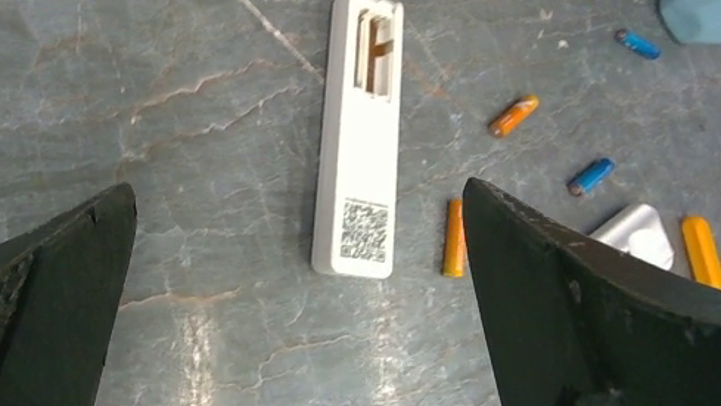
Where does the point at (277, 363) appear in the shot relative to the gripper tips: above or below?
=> Below.
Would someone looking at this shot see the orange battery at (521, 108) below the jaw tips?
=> No.
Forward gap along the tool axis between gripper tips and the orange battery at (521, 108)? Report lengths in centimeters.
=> 16.1 cm.
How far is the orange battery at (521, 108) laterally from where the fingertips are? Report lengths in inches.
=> 5.5 in to the right.
